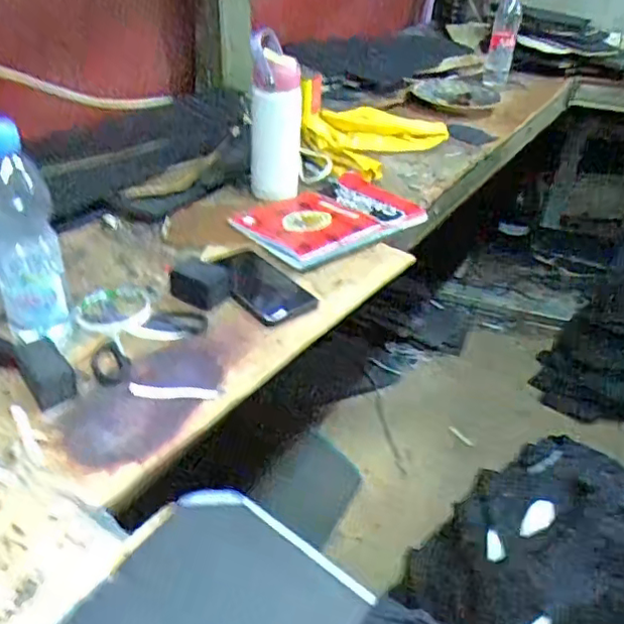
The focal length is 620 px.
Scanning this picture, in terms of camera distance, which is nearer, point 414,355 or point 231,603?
point 231,603

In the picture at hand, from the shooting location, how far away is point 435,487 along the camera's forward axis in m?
1.538

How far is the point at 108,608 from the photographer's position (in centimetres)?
44.2

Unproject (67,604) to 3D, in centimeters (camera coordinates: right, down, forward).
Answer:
(-17.3, 20.7, 44.9)

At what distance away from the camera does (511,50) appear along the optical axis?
1.533m

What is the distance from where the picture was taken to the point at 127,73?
1204 millimetres

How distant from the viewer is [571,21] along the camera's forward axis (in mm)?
1792

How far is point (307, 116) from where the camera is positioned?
3.664 feet

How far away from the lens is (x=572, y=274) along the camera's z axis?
86.73 inches

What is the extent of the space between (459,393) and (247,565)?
4.542ft

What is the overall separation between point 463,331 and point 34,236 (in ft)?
4.994

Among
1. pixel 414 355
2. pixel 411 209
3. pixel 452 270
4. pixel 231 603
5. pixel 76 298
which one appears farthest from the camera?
pixel 452 270

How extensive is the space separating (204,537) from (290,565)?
0.230 ft

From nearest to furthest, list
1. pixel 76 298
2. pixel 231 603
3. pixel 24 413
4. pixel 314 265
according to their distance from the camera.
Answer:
pixel 231 603 < pixel 24 413 < pixel 76 298 < pixel 314 265

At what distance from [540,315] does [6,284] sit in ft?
5.718

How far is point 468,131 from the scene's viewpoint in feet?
4.064

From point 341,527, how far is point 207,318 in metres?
0.855

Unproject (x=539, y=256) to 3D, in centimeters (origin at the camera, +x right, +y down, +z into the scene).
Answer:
(80.8, -19.7, 218.8)

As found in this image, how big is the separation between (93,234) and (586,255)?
188.9 cm

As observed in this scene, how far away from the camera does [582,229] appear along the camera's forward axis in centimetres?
225.1

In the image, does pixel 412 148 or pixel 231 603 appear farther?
pixel 412 148

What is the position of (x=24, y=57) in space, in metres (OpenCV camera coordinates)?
(-0.567, -0.502, 1.244)

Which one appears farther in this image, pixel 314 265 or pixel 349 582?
pixel 314 265
